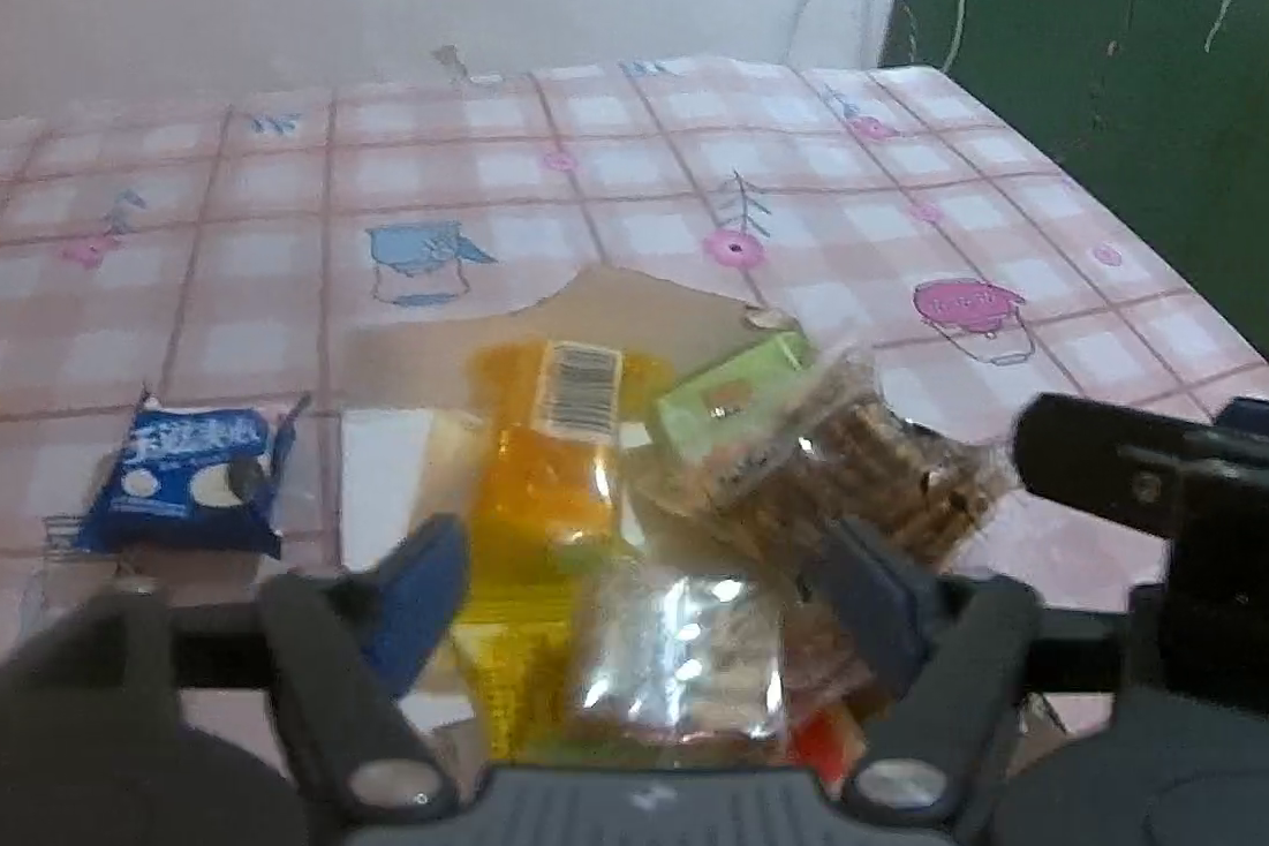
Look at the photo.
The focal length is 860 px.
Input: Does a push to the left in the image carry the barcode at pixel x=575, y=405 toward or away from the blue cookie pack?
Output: toward
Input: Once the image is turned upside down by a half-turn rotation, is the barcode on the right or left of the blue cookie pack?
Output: left
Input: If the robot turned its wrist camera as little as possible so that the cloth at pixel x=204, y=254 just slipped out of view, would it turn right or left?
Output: right
